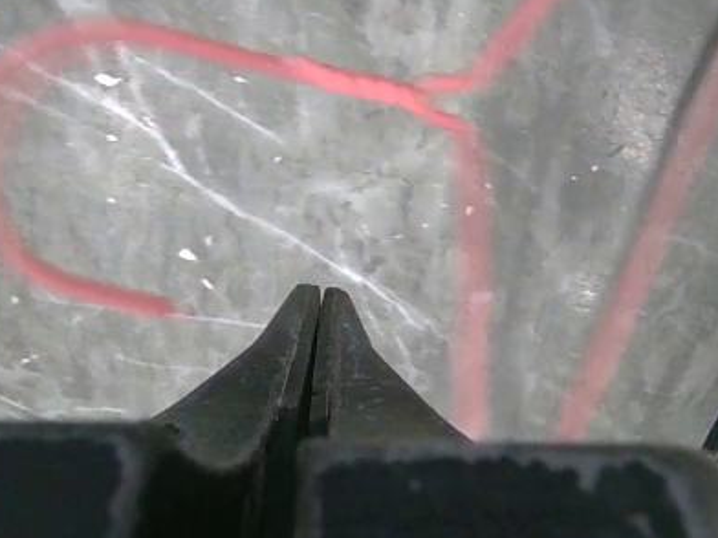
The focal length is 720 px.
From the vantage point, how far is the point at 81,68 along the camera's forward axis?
235mm

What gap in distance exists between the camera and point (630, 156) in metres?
0.239

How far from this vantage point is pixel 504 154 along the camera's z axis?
0.788 ft

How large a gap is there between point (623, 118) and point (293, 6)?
0.373ft

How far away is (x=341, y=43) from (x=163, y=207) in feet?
0.282

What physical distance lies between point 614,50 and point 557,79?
2.0 cm

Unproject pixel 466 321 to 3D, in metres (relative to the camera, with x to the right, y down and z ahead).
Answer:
(0.040, 0.019, 0.268)

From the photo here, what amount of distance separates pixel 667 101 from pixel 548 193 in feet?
0.157

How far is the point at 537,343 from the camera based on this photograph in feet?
0.886

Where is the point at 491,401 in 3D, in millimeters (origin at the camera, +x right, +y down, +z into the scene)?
(51, 51, 282)

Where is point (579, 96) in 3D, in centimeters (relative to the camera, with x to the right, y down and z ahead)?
(7.2, -5.7, 23.1)

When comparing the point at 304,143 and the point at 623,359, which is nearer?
the point at 304,143

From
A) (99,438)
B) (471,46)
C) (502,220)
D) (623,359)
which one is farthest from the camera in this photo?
(623,359)

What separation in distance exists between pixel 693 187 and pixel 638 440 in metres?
0.104

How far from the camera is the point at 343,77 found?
0.232 metres

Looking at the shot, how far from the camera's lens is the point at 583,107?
233 mm

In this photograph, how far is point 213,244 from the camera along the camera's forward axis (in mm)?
259

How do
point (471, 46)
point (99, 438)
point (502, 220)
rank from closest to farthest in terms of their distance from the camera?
point (99, 438) < point (471, 46) < point (502, 220)

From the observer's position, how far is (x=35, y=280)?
0.882 feet

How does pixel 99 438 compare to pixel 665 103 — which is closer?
pixel 99 438

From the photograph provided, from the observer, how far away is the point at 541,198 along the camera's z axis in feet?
0.808

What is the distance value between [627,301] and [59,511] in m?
0.250

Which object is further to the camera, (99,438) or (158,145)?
(158,145)
